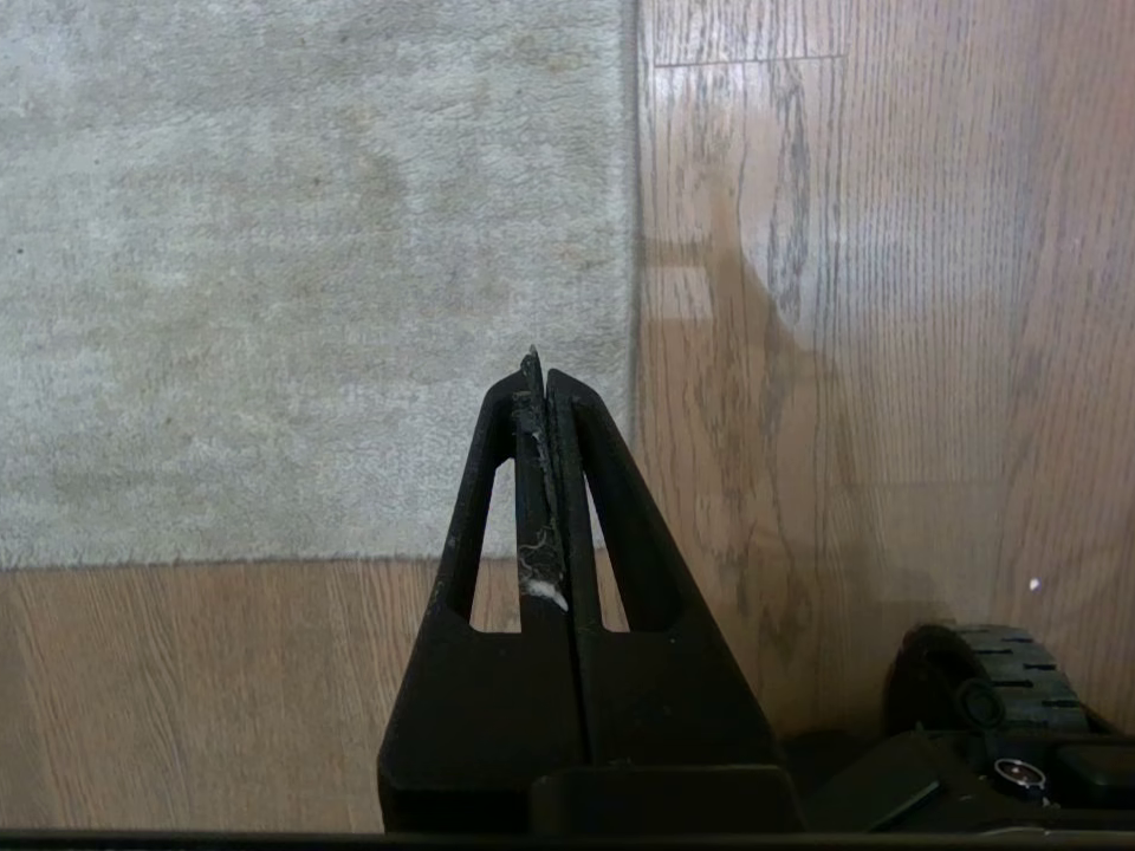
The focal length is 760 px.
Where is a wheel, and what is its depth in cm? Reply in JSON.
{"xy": [975, 677], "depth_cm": 47.4}
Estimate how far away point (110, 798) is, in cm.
64.3
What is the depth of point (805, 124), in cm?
51.5
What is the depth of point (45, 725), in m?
0.633
